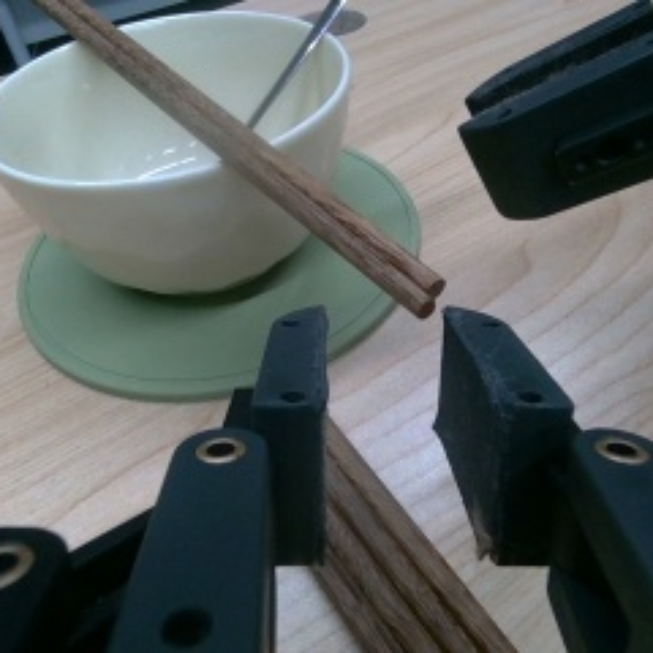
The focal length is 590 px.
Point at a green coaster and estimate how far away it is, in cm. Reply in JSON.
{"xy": [148, 346], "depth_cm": 20.2}
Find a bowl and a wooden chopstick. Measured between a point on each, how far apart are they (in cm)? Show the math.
Bowl: at (131, 197), depth ~ 15.3 cm
Wooden chopstick: at (384, 575), depth ~ 14.2 cm
Offset in the image plane ~ 11.4 cm
Depth offset = 15.3 - 14.2 = 1.1 cm
Distance = sqrt(offset in the image plane**2 + depth offset**2) = sqrt(11.4**2 + 1.1**2) = 11.5 cm
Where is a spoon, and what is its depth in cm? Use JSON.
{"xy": [303, 47], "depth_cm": 20.9}
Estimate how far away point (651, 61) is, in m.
0.101
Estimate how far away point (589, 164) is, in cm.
11.4
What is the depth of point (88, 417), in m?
0.189
